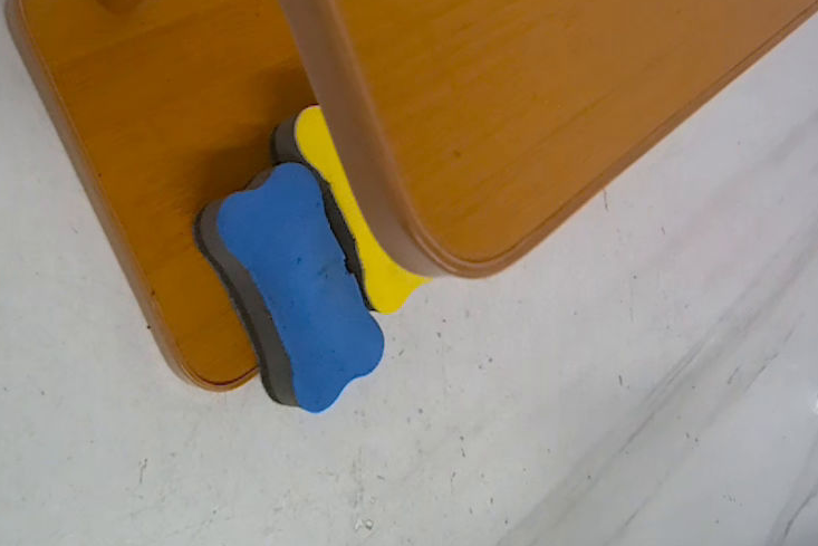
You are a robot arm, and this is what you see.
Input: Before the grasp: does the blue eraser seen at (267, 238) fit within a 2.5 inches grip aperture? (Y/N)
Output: Y.
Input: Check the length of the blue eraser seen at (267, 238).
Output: The object referred to as the blue eraser seen at (267, 238) is roughly 2.7 inches long.
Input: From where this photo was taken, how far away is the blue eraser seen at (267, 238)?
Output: The blue eraser seen at (267, 238) sits 9.0 inches from the camera.
